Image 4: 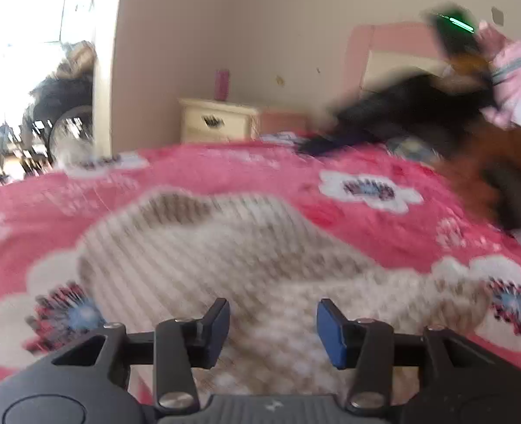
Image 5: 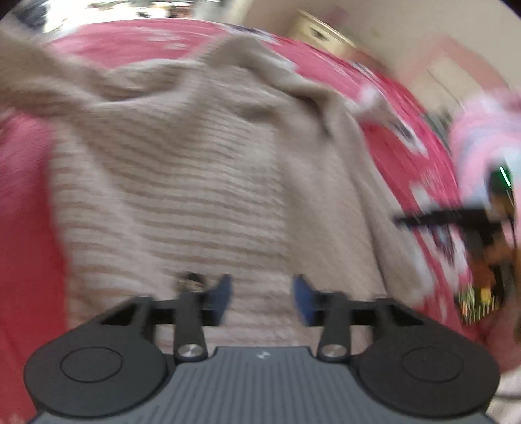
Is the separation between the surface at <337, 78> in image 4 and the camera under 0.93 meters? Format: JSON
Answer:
{"answer": false}
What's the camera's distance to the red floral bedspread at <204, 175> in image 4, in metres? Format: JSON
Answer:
{"answer_m": 0.658}
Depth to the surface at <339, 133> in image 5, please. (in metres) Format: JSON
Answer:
{"answer_m": 0.371}
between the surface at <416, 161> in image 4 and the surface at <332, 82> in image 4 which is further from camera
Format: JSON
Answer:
{"answer": "surface at <332, 82> in image 4"}
